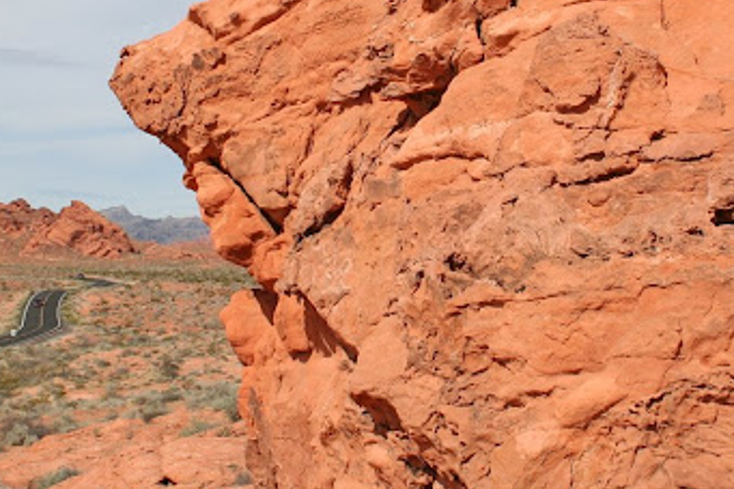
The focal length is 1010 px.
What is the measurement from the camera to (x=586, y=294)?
5.21m

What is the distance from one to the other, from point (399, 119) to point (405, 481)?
2.81 m

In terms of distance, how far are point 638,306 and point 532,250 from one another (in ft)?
2.30

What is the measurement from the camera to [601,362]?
5.18 meters

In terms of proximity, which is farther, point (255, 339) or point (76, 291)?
point (76, 291)

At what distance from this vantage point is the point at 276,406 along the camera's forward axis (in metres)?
9.31

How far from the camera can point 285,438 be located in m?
8.99

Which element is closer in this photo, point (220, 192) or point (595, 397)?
point (595, 397)

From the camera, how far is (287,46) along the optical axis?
9.29 m

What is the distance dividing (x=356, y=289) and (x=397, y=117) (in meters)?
1.44

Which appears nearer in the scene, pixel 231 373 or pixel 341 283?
pixel 341 283

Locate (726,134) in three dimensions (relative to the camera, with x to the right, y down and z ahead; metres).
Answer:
(1.95, -0.59, 5.31)

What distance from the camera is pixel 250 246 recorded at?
9.95m

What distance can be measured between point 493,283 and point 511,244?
239mm

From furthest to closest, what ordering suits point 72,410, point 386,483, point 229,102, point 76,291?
point 76,291 > point 72,410 > point 229,102 > point 386,483

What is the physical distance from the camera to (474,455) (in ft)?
18.6

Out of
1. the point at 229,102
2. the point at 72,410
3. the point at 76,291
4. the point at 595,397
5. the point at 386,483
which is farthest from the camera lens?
the point at 76,291

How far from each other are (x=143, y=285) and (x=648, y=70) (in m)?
68.7

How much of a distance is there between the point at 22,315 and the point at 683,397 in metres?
59.7

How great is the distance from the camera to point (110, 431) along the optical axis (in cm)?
2536

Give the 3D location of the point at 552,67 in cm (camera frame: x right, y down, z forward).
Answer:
(112, -107, 598)

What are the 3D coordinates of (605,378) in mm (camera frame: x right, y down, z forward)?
(1218, 673, 5142)

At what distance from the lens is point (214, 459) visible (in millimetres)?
20502
